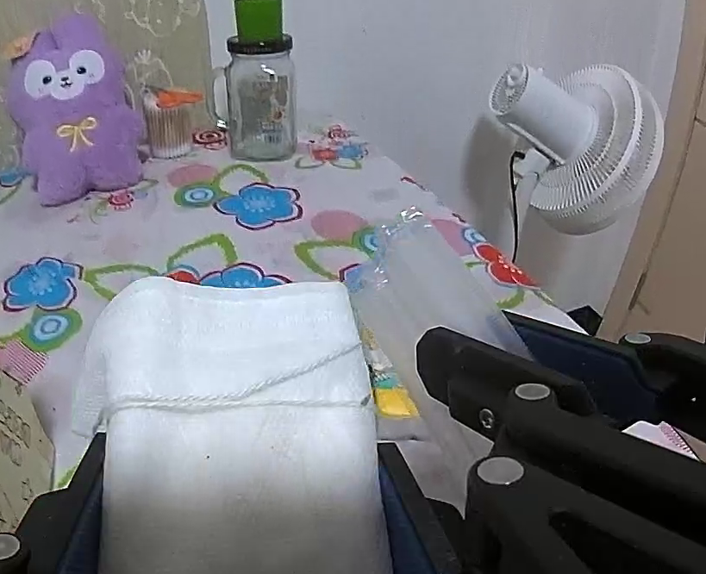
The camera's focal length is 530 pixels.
Operator: What's the distance to point column 246, row 309 from the camera position?
Robot: around 4.8 in
Operator: Say whether point column 59, row 272 sits closer to the lens than point column 472, row 572 does.
Robot: no
Operator: Estimate how far from the lens point column 422, row 129 is.
Robot: around 33.6 in
Operator: Which is nearer in depth, point column 384, row 290 or point column 15, row 71?
Robot: point column 384, row 290
Operator: Estimate depth: point column 74, row 34.
Robot: around 19.7 in
